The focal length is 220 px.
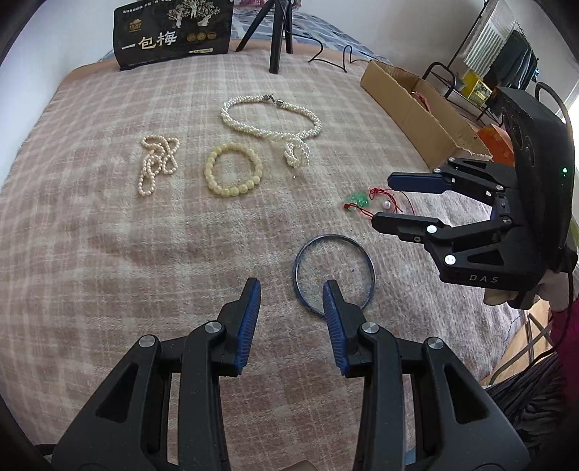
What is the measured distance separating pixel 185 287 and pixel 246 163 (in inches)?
4.90

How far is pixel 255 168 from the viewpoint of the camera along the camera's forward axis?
0.197m

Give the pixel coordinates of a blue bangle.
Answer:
[333, 237]

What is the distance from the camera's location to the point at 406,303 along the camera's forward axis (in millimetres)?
173

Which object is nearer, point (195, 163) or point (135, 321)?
point (135, 321)

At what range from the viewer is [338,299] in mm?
95

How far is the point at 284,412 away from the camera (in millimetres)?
117

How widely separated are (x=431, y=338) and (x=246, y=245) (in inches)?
5.43

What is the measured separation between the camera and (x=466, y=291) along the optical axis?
19.6 cm

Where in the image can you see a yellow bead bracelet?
[232, 192]

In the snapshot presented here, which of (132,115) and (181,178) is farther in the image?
(132,115)

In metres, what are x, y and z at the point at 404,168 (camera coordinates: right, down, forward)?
(0.149, -0.078, 0.257)

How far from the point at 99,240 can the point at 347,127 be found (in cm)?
30.7

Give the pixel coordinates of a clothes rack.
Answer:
[507, 54]

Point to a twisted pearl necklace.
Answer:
[253,131]

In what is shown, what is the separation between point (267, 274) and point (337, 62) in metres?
0.508

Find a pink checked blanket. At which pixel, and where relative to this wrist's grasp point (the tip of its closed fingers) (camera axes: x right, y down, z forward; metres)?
(109,236), offset (-0.149, -0.029, 0.008)

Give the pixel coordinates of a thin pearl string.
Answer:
(156,163)

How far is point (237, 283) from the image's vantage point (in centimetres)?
15.3

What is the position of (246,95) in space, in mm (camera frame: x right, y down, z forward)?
(-59, -180, 259)

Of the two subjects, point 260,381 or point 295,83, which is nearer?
point 260,381

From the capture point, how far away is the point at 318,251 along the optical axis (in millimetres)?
177

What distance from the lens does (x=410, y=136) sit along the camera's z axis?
294 millimetres
